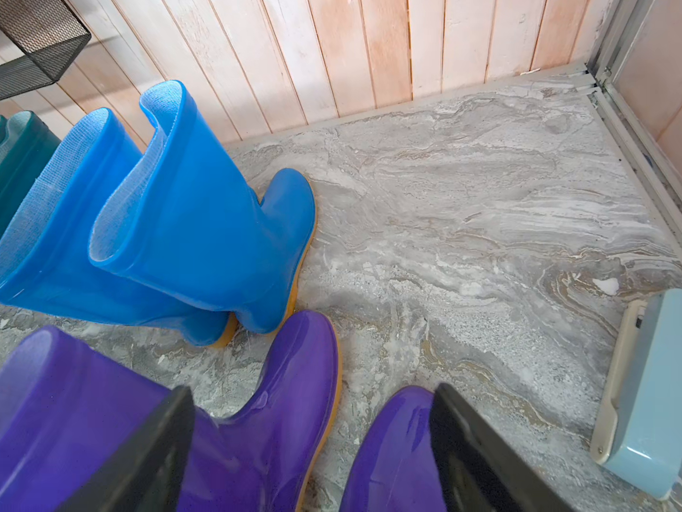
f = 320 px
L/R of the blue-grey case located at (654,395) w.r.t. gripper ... right
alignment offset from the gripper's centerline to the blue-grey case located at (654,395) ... right by 10.3 inches; down by 5.3 inches
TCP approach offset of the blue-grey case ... 4.1 inches
